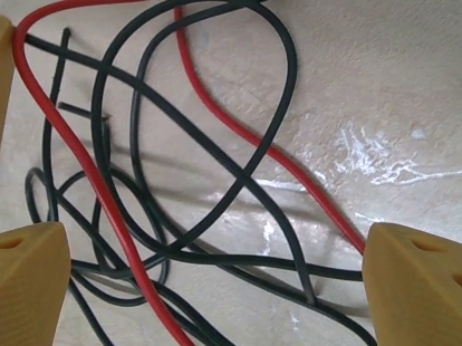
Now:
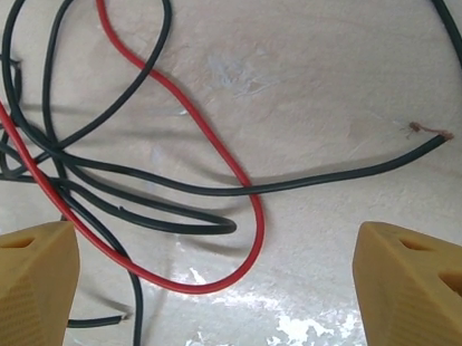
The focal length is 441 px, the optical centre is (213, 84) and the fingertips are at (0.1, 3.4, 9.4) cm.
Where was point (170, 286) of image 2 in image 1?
out of view
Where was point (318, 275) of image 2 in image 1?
out of view
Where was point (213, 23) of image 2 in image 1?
[351, 88]
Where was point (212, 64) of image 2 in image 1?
[347, 139]
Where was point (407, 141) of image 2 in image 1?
out of view
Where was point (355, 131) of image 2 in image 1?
out of view
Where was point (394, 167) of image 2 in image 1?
out of view
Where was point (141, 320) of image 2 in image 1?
out of view
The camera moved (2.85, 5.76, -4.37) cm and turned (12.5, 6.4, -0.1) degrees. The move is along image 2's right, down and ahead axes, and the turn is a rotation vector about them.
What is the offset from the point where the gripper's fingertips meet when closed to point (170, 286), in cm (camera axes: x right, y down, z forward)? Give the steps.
Match in image 1: out of view, so can't triangulate
Depth by eye ≈ 17.4 cm
Right of the camera = (x - centre x) × depth / focal length = (170 - 213) × 17.4 / 441 = -1.7 cm
Down from the camera = (y - centre y) × depth / focal length = (286 - 84) × 17.4 / 441 = 8.0 cm
Offset = (right, down, depth) - fingertips = (-1.7, 8.0, 17.4) - (0.1, 3.4, 9.4) = (-1.8, 4.6, 8.0) cm
Would the fingertips close on that exact spot? no
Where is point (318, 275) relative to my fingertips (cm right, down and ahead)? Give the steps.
Match in image 1: out of view, so can't triangulate
Depth by eye ≈ 16.4 cm
Right of the camera = (x - centre x) × depth / focal length = (318 - 213) × 16.4 / 441 = 3.9 cm
Down from the camera = (y - centre y) × depth / focal length = (275 - 84) × 16.4 / 441 = 7.1 cm
Offset = (right, down, depth) - fingertips = (3.9, 7.1, 16.4) - (0.1, 3.4, 9.4) = (3.8, 3.7, 7.0) cm
Would the fingertips close on that exact spot? no
